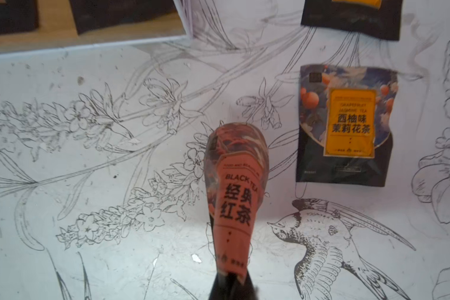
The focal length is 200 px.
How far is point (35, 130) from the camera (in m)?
0.16
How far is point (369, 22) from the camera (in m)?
0.16
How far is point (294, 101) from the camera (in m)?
0.16
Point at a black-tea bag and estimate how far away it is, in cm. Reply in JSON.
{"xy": [363, 10], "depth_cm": 15.8}
